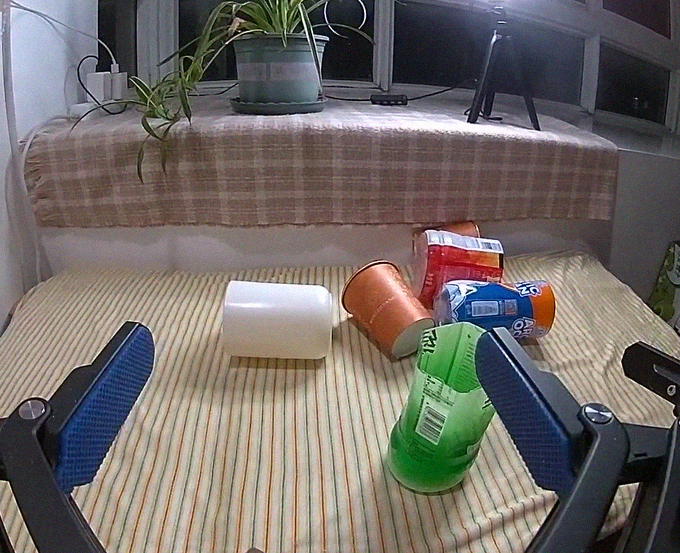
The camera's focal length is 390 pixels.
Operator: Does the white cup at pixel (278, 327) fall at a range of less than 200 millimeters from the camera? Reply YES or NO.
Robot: NO.
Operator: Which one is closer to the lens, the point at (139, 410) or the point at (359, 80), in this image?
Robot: point at (139, 410)
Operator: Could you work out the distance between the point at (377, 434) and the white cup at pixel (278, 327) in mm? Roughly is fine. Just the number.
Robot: 126
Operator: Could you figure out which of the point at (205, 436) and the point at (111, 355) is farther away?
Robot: point at (205, 436)
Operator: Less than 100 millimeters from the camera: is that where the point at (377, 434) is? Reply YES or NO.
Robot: NO.
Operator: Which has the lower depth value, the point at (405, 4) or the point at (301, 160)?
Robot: point at (301, 160)
